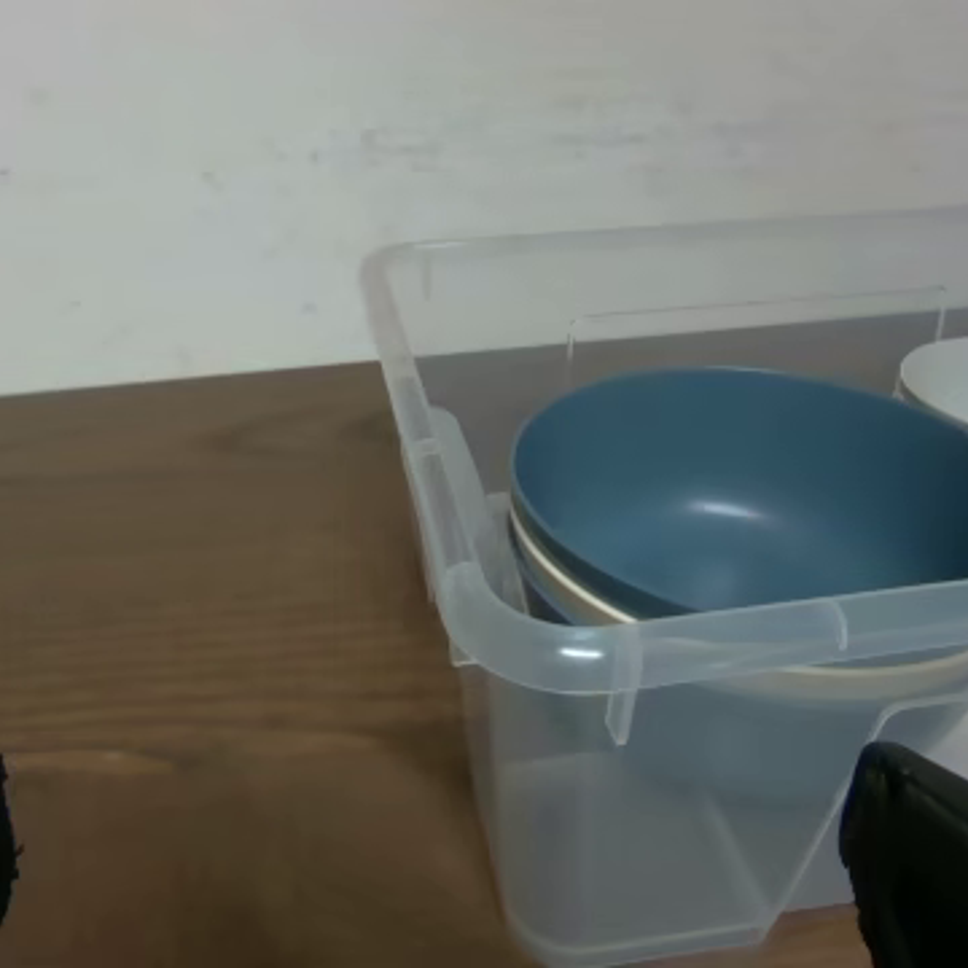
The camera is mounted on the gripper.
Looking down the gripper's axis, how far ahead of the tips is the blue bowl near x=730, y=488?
0.246 metres.

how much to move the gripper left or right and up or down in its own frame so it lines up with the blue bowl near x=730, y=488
Right 0.129 metres / down 0.084 metres.

